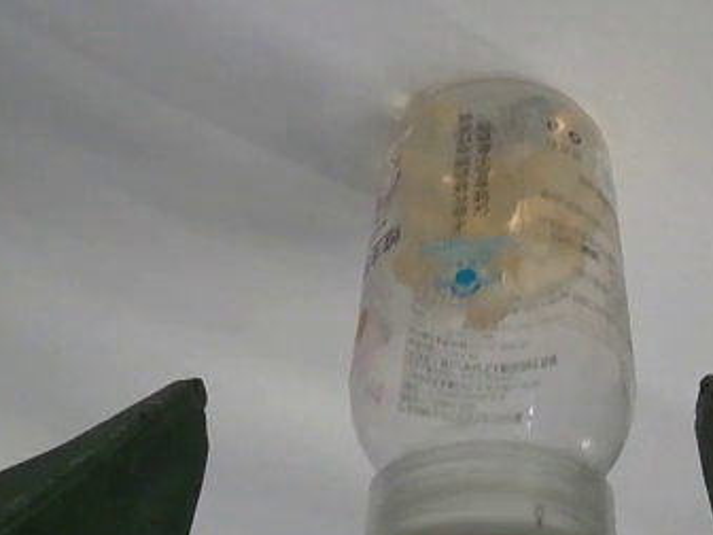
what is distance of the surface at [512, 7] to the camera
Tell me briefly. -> Depth: 6 in.
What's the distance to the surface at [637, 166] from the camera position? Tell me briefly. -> The surface at [637, 166] sits about 7 in away.
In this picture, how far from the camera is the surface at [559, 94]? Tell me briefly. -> The surface at [559, 94] sits about 7 in away.
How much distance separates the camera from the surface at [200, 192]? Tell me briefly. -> Somewhere near 8 in.
